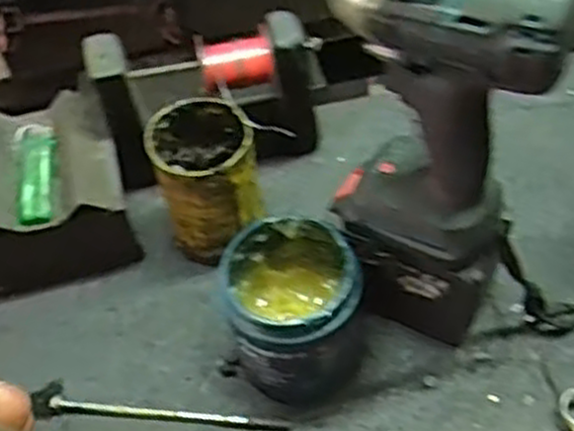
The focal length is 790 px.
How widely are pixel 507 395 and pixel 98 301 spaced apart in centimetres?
31.8

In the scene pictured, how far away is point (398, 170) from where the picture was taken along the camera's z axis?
505 mm

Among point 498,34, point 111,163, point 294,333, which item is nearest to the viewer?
point 498,34

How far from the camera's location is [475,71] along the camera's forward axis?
39.2cm

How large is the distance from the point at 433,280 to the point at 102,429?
25.4 centimetres

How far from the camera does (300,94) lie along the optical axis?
64.4cm

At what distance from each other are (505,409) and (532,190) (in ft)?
0.674

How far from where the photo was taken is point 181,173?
22.07 inches

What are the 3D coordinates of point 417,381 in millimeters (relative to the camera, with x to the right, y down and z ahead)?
(94, 119, 567)

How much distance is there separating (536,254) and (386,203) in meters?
0.191

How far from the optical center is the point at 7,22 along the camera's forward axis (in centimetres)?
135.4

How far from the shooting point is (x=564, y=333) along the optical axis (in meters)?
0.579

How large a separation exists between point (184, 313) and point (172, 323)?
0.012 meters

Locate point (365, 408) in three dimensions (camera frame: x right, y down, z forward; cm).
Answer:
(5.5, 13.7, 56.0)

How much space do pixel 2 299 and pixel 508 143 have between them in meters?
0.449

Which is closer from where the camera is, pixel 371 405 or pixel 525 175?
pixel 371 405

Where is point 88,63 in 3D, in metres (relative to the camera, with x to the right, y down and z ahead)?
(-0.145, -0.111, 0.585)

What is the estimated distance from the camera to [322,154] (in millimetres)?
701

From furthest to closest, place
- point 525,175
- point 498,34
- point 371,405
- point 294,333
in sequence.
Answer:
point 525,175
point 371,405
point 294,333
point 498,34

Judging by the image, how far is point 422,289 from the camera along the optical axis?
53.7 cm

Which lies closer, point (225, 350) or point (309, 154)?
point (225, 350)

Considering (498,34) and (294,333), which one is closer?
(498,34)

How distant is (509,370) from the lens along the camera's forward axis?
1.856ft
